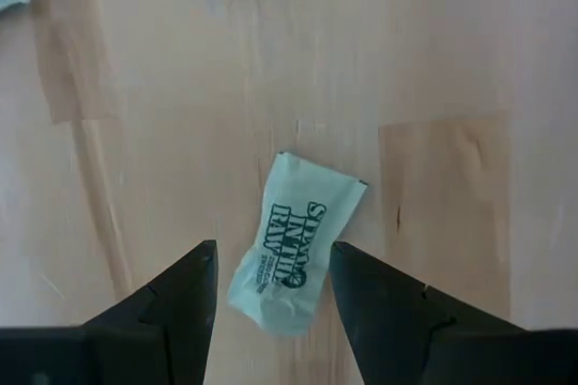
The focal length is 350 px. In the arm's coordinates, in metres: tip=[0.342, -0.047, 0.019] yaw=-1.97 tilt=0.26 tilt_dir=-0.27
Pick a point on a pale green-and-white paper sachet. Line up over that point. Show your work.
Pale green-and-white paper sachet: at (313, 196)
Spot straight below the gripper: (274, 248)
Offset right in the image ≈ 0.013 m
Offset up in the image ≈ 0.018 m
Image right, in the arm's axes = (cos(yaw), sin(yaw)) = (cos(-1.97), sin(-1.97)) = (-0.389, -0.921)
Image up, in the arm's axes = (-sin(yaw), cos(yaw)) = (0.921, -0.389)
Move = offset right * image right + offset up * image up = 0.013 * (-0.389, -0.921) + 0.018 * (0.921, -0.389) = (0.012, -0.019) m
New position = tip + move = (0.342, -0.047) + (0.012, -0.019) = (0.354, -0.066) m
Length of the move = sqrt(0.012^2 + (-0.019)^2) = 0.022 m
Lined up already (within 0.02 m)? 0.022 >= 0.02, so no
